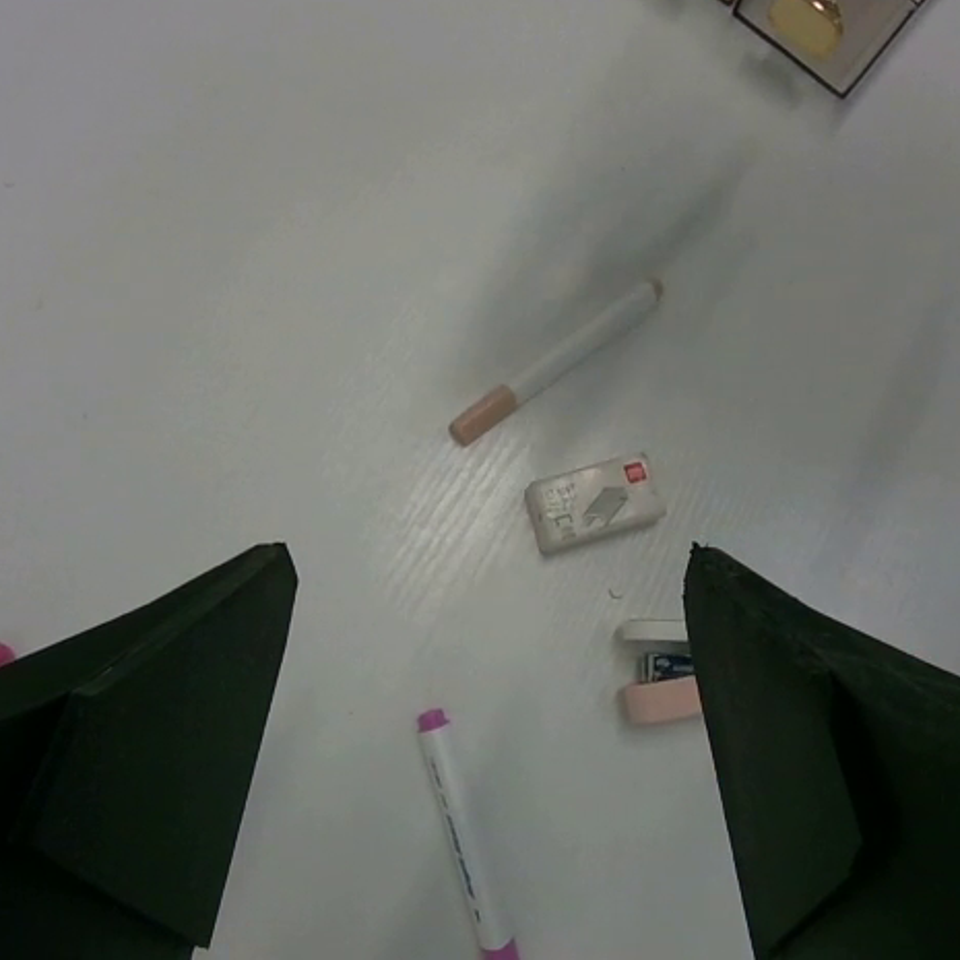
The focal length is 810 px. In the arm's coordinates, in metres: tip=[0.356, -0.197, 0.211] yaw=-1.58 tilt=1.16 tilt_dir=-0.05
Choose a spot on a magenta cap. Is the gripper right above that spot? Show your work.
Magenta cap: pixel (434, 717)
Where the gripper would land: (463, 645)
Offset right in the image: about -0.012 m
Offset up in the image: about -0.029 m
Image right, in the arm's axes = (cos(yaw), sin(yaw)) = (cos(-1.58), sin(-1.58)) = (-0.009, -1.000)
Image up, in the arm's axes = (-sin(yaw), cos(yaw)) = (1.000, -0.009)
Move = offset right * image right + offset up * image up = -0.012 * (-0.009, -1.000) + (-0.029) * (1.000, -0.009) = (-0.029, 0.012) m
New position = tip + move = (0.356, -0.197) + (-0.029, 0.012) = (0.327, -0.185) m
Distance to move = sqrt((-0.029)^2 + 0.012^2) = 0.031 m
Lined up (within 0.02 m)? 0.031 >= 0.02, so no
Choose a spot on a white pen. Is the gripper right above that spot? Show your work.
White pen: pixel (641, 300)
Where the gripper would land: (463, 645)
Offset right in the image: about 0.083 m
Offset up in the image: about 0.159 m
Image right, in the arm's axes = (cos(yaw), sin(yaw)) = (cos(-1.58), sin(-1.58)) = (-0.009, -1.000)
Image up, in the arm's axes = (-sin(yaw), cos(yaw)) = (1.000, -0.009)
Move = offset right * image right + offset up * image up = 0.083 * (-0.009, -1.000) + 0.159 * (1.000, -0.009) = (0.158, -0.084) m
New position = tip + move = (0.356, -0.197) + (0.158, -0.084) = (0.514, -0.281) m
Distance to move = sqrt(0.158^2 + (-0.084)^2) = 0.179 m
Lined up (within 0.02 m)? 0.179 >= 0.02, so no
